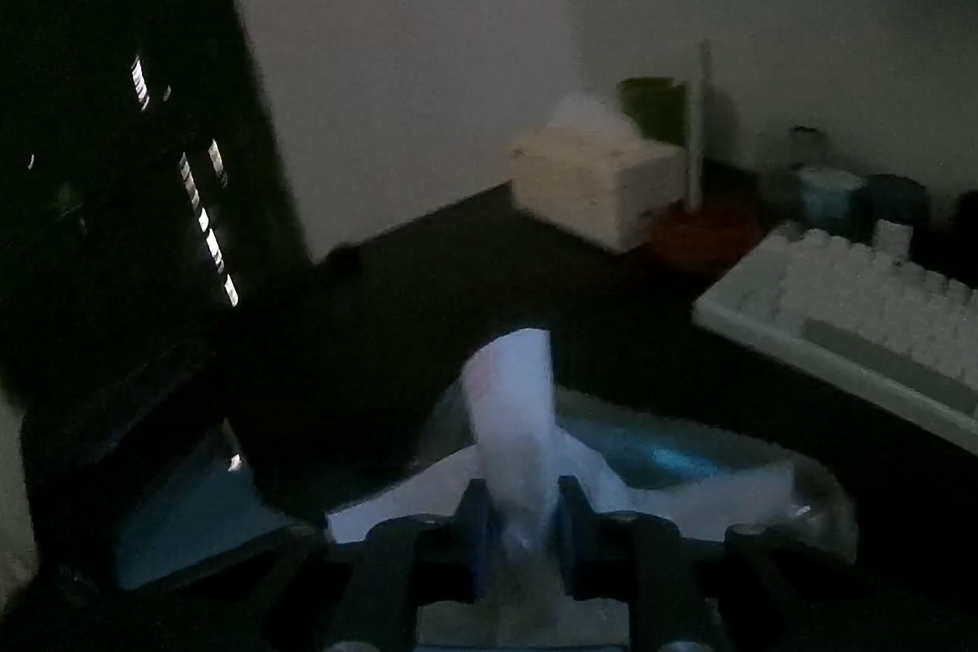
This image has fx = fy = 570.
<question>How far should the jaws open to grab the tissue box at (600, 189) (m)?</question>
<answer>0.092 meters</answer>
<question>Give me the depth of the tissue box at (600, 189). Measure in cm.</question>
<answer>45.6 centimeters</answer>
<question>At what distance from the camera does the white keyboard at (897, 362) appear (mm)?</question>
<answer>287 millimeters</answer>
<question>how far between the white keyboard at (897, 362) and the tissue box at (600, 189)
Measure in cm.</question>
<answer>26.9 centimeters</answer>
